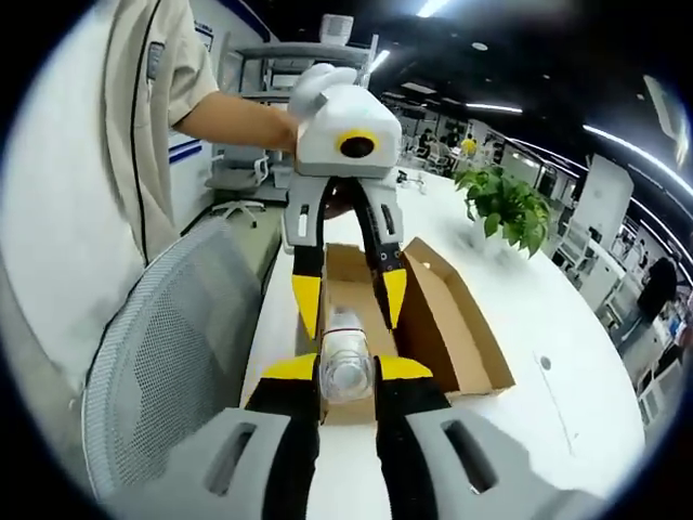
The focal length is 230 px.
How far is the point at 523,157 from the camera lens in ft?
13.92

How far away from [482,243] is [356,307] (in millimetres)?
524

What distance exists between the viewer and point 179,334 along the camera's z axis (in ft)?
0.71

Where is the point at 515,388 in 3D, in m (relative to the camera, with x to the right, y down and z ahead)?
(0.313, 0.246, 0.282)

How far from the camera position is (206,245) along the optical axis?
289mm

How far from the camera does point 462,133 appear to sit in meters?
5.22

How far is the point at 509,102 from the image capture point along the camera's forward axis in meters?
3.27

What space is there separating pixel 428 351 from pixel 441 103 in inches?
268.18

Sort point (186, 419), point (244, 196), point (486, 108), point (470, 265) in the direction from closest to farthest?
point (186, 419) → point (470, 265) → point (244, 196) → point (486, 108)

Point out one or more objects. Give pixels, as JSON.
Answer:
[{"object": "open shoe box", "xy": [461, 336]}, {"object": "clear bottle", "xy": [348, 368]}]

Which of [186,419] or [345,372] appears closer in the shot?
[345,372]

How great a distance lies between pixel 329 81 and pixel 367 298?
376 mm

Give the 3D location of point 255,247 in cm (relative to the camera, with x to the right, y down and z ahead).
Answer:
(-78.0, -7.2, 182.0)

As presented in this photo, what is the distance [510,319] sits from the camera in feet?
1.44

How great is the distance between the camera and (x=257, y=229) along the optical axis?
205.2 centimetres

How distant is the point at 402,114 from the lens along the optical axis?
17.421 ft

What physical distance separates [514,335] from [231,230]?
621 millimetres

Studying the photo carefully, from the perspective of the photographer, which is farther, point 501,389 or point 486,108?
point 486,108
